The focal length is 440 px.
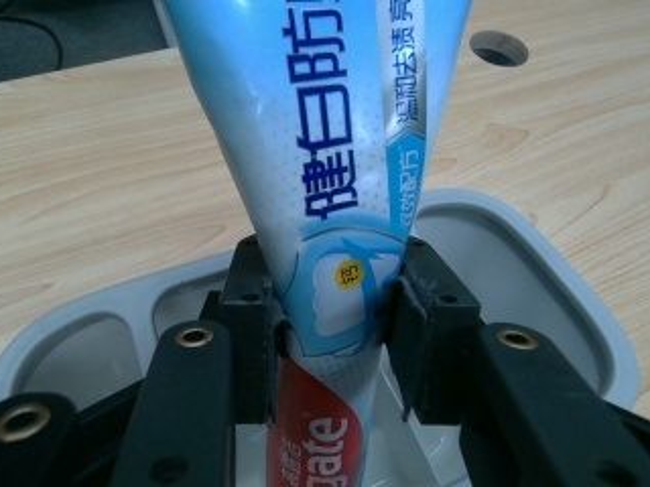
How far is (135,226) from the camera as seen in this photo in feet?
0.813

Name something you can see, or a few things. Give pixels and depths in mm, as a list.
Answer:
- holder (569, 295): 126 mm
- tube (334, 203): 79 mm

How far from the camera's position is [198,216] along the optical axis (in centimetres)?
25.8

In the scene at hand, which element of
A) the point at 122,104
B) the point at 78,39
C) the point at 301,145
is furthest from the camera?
the point at 78,39

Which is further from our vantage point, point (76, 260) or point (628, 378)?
point (76, 260)

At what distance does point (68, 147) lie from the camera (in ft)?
0.891

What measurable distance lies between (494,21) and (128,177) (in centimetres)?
34.2

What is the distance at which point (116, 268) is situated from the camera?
23.2cm

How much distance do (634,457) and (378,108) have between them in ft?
0.190

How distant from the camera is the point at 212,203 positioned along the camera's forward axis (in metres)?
0.263

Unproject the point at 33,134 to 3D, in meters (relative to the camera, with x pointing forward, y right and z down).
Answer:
(0.273, -0.192, -0.072)

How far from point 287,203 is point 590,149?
1.060 ft

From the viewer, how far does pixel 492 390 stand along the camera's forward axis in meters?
0.065

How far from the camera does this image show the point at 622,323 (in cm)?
25.6

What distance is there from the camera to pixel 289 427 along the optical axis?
0.094 m

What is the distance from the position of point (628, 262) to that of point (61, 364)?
30.3cm

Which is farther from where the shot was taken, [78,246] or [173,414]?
[78,246]

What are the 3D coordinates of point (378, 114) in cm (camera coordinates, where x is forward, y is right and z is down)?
(7.6, 0.9, -2.2)
